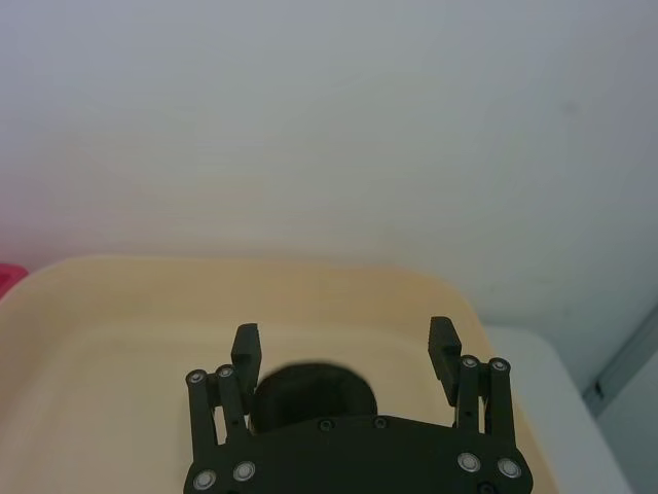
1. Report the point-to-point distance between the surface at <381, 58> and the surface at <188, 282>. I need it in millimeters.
238
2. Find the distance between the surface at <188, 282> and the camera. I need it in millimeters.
349
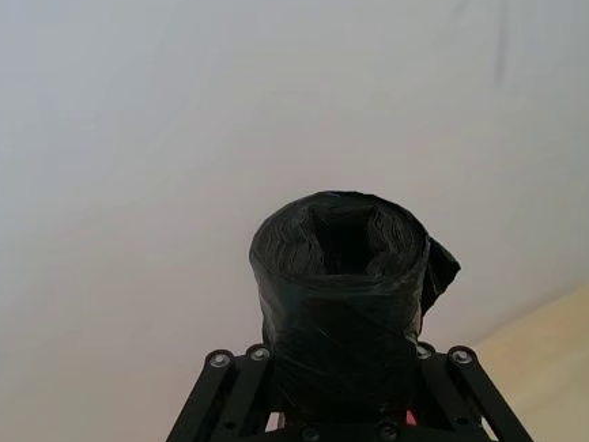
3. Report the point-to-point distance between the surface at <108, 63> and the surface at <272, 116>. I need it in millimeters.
113
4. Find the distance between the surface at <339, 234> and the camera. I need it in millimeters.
147
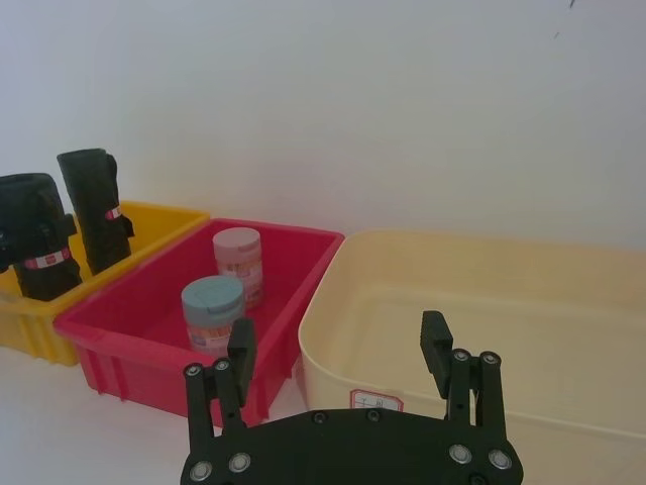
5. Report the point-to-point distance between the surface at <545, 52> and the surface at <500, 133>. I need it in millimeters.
85
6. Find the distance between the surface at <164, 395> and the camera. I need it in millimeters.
307
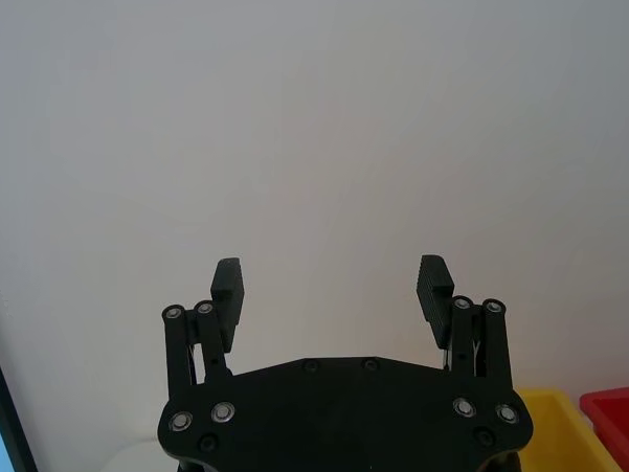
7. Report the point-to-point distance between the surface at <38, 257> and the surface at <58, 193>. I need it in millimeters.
81
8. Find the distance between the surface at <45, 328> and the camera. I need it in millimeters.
480
